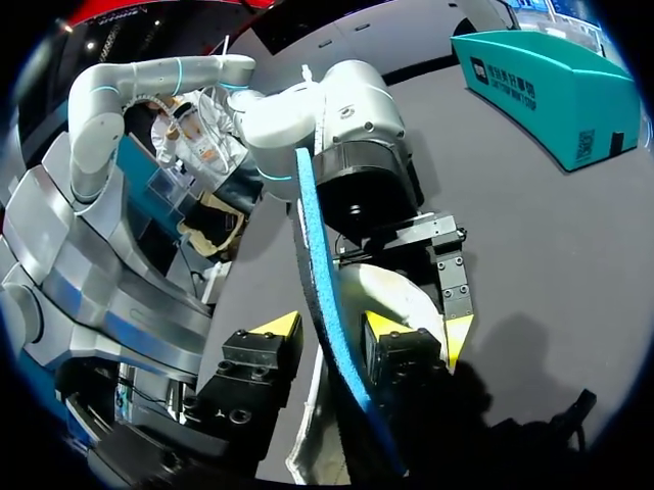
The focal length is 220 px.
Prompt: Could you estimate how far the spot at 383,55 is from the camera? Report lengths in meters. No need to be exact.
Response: 1.61 m.

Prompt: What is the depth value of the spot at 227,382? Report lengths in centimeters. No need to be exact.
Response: 6 cm.

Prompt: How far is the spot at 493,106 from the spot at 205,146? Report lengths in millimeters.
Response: 1459 mm.

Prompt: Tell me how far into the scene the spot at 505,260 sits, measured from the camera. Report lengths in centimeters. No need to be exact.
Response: 16 cm.

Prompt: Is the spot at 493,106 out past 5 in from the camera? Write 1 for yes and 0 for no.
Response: 1

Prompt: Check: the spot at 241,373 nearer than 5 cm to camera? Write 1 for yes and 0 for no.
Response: 0

